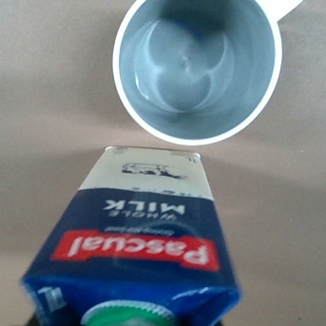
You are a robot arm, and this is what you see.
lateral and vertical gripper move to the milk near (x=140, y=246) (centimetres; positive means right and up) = 0.6, 4.2
